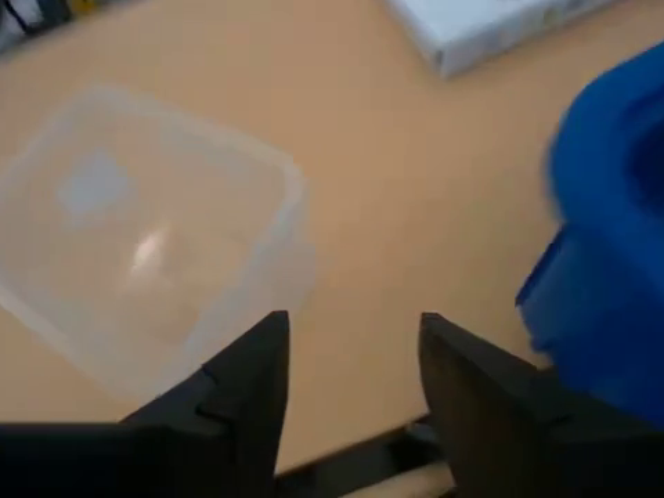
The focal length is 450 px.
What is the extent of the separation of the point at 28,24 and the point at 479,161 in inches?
73.94

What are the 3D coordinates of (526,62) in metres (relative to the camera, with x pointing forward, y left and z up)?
(0.477, -0.205, 0.196)

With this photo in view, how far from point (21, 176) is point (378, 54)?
38.8 centimetres

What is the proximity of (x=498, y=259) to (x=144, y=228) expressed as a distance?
1.173 feet

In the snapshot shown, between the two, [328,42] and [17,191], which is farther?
[328,42]

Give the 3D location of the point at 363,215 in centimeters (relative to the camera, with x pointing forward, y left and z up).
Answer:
(43.3, -2.9, 3.2)

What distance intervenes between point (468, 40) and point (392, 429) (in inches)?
15.36

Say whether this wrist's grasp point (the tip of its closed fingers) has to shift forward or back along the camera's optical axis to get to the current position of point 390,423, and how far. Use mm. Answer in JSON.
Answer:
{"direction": "forward", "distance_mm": 237}

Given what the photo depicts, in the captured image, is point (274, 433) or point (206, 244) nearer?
point (274, 433)

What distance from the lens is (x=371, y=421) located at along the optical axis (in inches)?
13.79

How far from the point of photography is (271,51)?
0.564 meters

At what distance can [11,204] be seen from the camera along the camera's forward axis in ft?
1.158

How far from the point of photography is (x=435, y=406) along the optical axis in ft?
0.308

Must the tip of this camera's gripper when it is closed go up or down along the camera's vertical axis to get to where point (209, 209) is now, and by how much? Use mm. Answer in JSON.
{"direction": "up", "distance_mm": 58}

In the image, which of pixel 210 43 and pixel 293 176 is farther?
pixel 210 43

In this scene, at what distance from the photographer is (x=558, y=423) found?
0.059 metres

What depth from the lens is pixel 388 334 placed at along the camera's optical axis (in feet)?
1.239

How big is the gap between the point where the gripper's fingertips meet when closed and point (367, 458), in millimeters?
271

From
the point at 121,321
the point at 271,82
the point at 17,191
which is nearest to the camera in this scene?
the point at 17,191

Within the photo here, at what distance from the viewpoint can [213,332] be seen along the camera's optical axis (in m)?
0.264

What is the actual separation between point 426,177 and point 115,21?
1.849 feet

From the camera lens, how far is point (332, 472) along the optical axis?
1.120 feet

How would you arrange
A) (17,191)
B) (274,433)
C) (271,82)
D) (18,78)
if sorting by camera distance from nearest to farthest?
(274,433)
(17,191)
(271,82)
(18,78)

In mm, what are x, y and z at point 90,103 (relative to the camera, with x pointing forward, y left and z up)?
(371, 204, 123)

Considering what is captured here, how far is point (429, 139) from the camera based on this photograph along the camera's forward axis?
18.00 inches

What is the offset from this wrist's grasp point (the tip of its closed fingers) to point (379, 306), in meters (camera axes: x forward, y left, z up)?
(0.280, -0.034, -0.030)

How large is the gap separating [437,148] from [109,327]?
369 millimetres
